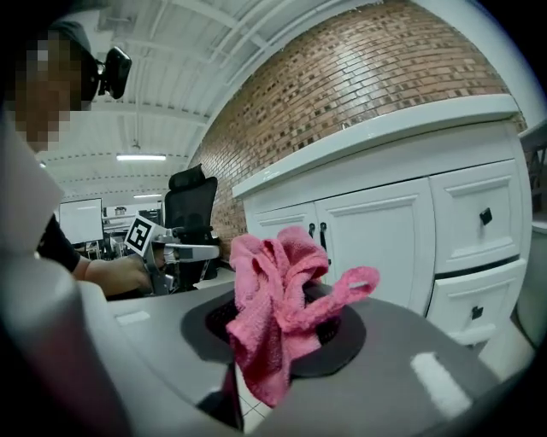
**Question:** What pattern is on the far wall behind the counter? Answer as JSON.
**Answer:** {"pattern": "brick"}

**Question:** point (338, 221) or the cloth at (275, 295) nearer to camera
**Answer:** cloth at (275, 295)

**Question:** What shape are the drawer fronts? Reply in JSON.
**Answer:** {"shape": "rectangular"}

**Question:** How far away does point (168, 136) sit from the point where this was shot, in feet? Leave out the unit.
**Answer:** 7.1

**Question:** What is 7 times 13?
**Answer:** 7 times 13 is 91.

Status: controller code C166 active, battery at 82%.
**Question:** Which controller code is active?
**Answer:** Code C166

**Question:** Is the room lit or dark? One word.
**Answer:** Lit

